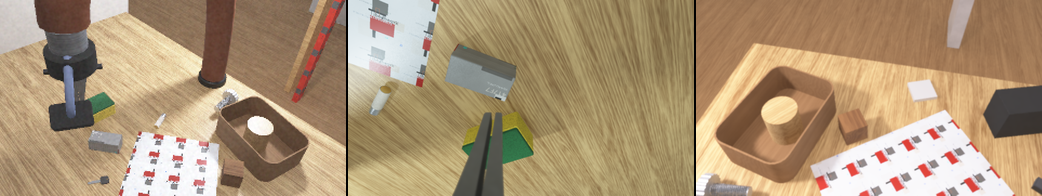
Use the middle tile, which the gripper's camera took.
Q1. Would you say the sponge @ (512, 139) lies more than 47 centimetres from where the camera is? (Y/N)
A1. N

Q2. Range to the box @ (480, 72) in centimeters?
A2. 23.7 centimetres

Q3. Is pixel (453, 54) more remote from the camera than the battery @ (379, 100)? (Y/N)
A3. N

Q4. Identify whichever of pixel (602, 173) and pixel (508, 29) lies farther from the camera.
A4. Pixel (602, 173)

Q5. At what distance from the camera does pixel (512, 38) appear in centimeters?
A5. 24.5 centimetres

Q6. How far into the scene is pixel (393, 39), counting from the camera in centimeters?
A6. 24.8 centimetres

